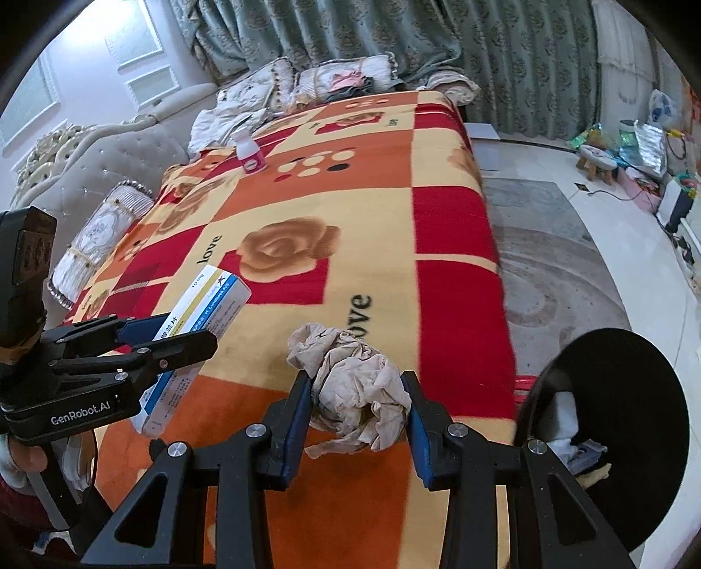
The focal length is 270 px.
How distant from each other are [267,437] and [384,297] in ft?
0.519

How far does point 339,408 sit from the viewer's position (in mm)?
93

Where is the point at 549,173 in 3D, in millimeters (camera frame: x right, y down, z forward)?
(1090, -764, 1054)

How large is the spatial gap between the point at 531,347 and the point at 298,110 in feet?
5.048

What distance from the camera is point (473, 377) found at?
0.159 metres

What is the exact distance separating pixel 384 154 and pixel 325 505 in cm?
44.9

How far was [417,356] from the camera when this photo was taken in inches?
6.96

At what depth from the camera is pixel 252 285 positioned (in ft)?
0.870

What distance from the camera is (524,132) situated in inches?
53.55

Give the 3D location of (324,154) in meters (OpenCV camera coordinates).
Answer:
(-0.051, -0.285, 0.432)

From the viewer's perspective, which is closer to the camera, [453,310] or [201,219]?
[453,310]

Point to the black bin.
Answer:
[622, 420]

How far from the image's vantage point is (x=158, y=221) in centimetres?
68.5

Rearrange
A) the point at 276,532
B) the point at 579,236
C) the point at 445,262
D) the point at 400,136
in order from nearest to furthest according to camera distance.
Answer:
the point at 276,532, the point at 445,262, the point at 400,136, the point at 579,236

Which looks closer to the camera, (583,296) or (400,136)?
(400,136)

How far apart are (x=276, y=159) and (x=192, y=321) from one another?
1.618ft

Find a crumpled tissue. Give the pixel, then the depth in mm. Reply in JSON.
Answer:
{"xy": [355, 394], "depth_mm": 91}

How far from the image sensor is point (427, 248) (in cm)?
23.3

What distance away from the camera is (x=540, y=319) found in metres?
0.645
